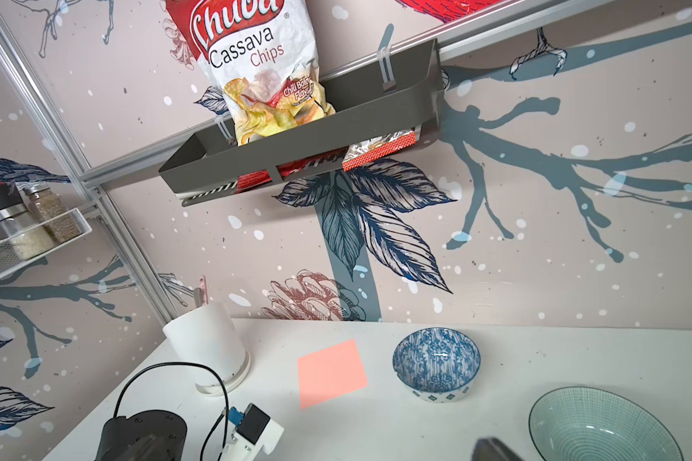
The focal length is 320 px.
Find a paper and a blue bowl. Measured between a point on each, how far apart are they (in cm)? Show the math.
Paper: pixel (332, 375), depth ≈ 57.4 cm
Blue bowl: pixel (435, 359), depth ≈ 50.6 cm
Offset across the image ≈ 16.3 cm
Depth offset = 57.4 − 50.6 = 6.8 cm
Total distance = √(offset across the image² + depth offset²) = √(16.3² + 6.8²) = 17.7 cm
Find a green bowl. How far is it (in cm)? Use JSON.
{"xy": [604, 443], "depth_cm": 34.1}
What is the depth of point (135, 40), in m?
0.581
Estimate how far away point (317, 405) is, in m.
0.528
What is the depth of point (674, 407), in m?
0.367
